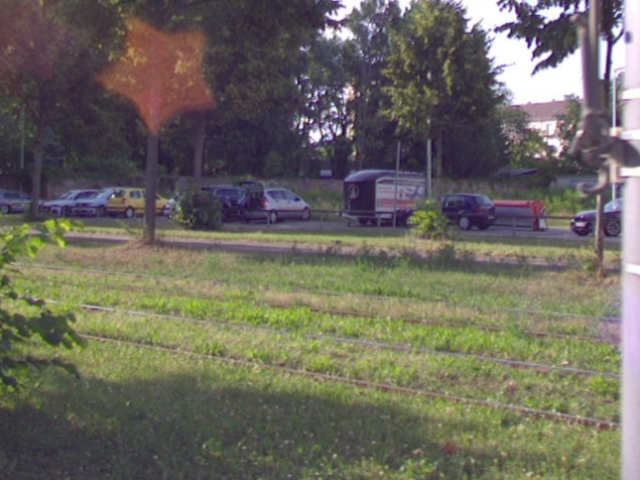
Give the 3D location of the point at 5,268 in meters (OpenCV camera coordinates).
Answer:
(-1.77, 0.16, 5.52)

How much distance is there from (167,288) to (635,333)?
707 cm

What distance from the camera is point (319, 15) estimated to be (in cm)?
2006

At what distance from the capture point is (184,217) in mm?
34391

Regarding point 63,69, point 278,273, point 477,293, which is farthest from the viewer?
point 63,69

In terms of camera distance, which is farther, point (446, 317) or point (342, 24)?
point (342, 24)

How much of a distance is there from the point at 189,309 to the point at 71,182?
57.7 m

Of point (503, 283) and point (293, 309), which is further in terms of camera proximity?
point (503, 283)

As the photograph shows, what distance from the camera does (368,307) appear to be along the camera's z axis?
39.1 ft

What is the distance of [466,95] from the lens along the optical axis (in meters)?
27.4

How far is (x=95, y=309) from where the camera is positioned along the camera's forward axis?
11.8 meters

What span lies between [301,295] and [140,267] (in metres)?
5.43

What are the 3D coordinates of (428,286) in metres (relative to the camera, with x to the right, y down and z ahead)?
(1.51, 0.62, 14.16)

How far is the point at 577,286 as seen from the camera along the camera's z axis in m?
13.7

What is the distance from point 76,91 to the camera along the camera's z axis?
39.8m

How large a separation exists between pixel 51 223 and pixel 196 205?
2902 centimetres

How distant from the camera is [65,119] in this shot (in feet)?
135

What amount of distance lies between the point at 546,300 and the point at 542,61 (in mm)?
3559

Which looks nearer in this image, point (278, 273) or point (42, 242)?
point (42, 242)

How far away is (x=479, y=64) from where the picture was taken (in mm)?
27141

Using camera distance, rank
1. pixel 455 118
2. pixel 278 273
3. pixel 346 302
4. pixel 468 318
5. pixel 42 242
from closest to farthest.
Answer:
pixel 42 242 → pixel 468 318 → pixel 346 302 → pixel 278 273 → pixel 455 118

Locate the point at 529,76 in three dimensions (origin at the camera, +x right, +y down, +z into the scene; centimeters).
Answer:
(295, -225, 1406)

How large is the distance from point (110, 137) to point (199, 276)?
64657 mm
